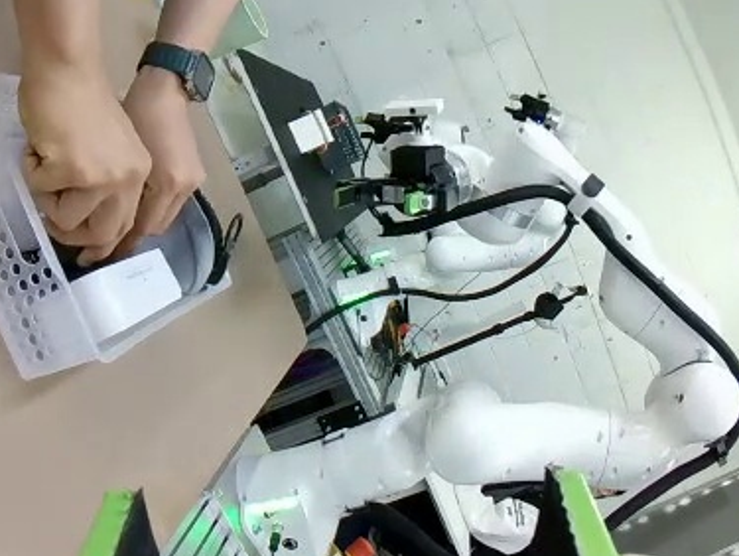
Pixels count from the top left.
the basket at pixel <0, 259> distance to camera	437 mm
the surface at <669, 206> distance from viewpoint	3306 mm
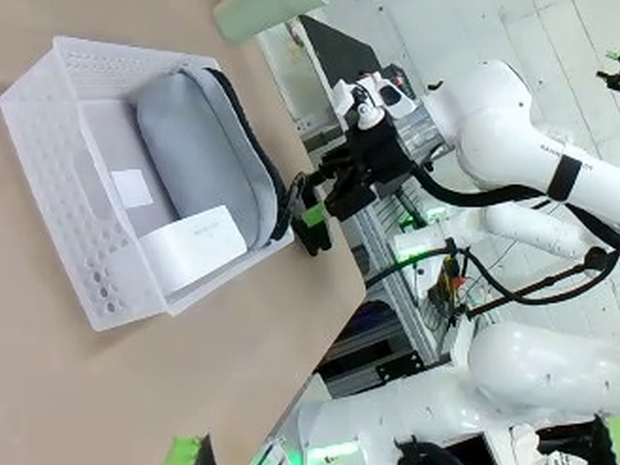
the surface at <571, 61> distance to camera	3144 mm
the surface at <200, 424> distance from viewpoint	565 mm
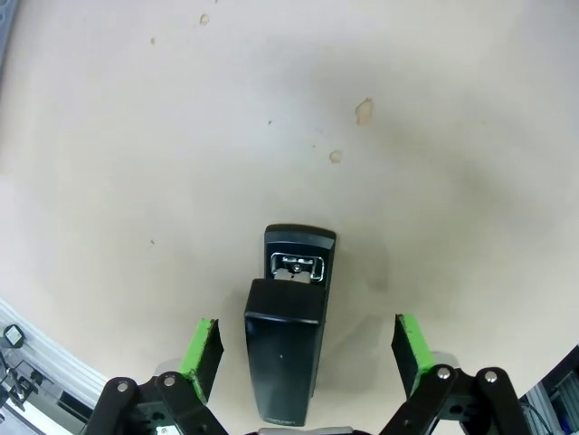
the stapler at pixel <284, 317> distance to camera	109 mm
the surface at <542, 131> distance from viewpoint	110 mm
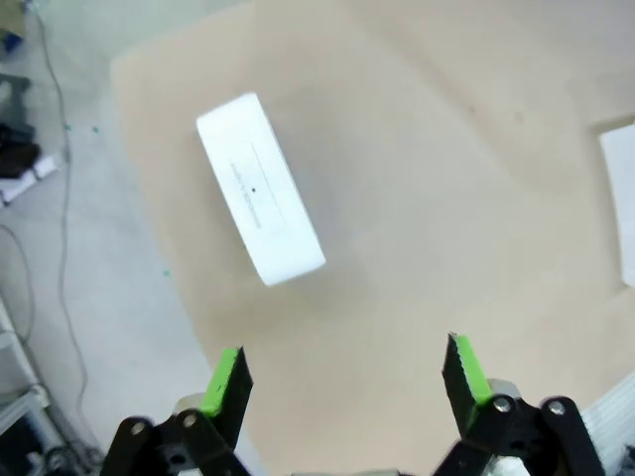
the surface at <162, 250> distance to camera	312 mm
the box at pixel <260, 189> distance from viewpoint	242 mm
